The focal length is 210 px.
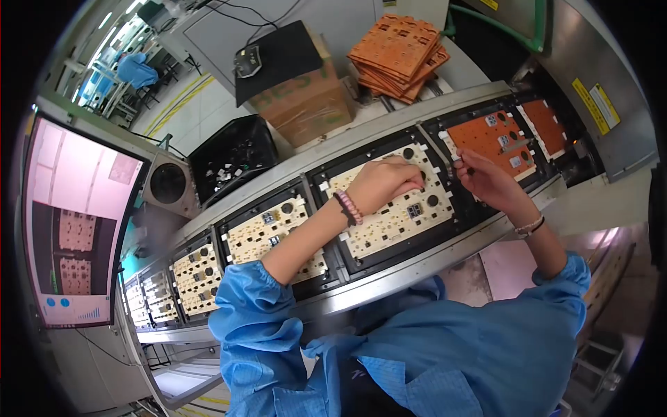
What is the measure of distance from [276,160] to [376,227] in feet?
0.87

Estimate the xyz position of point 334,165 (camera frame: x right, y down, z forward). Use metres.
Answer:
(-0.015, -0.102, 0.419)

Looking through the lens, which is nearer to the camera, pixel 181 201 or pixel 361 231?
pixel 361 231

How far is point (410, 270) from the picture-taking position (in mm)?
362

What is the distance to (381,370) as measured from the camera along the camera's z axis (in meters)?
0.20

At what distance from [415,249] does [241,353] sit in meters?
0.33

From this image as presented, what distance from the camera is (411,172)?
298 millimetres

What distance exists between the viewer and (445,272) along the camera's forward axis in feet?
3.31

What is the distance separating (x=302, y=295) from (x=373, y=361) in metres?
0.22

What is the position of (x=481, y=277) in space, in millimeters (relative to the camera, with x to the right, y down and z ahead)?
(773, 339, 961)

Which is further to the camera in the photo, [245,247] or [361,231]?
[245,247]

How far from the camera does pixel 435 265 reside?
0.35m

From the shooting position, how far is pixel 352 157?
412 millimetres

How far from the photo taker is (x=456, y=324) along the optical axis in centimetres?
24.6

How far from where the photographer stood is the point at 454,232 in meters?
0.35

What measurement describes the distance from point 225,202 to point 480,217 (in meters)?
0.56

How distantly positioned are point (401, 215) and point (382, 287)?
139 millimetres

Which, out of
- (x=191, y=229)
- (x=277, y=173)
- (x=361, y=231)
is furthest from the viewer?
(x=191, y=229)

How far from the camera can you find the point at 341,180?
41.8 centimetres

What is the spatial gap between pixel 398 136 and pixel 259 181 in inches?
12.25

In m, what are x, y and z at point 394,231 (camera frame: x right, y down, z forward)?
(0.097, 0.028, 0.386)

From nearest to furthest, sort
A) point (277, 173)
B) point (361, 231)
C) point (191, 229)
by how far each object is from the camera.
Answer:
point (361, 231) → point (277, 173) → point (191, 229)
